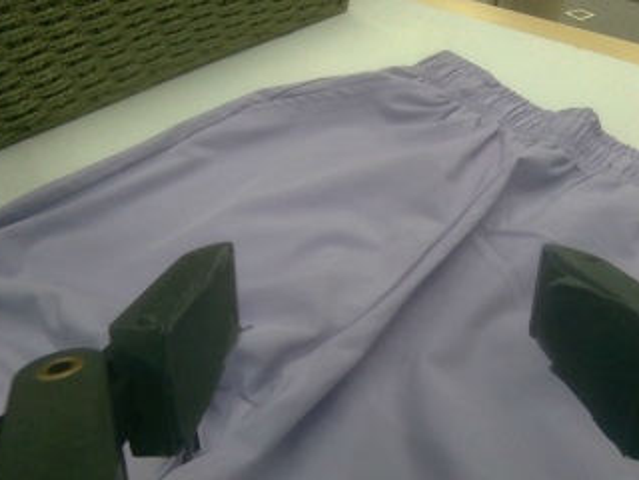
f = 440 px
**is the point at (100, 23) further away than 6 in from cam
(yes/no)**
yes

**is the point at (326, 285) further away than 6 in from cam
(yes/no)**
yes

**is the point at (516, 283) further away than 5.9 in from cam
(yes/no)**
yes

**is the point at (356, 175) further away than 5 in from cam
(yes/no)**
yes

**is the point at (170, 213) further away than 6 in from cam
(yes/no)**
yes

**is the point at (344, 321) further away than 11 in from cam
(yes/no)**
no

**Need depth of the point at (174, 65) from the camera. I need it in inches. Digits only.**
14.4

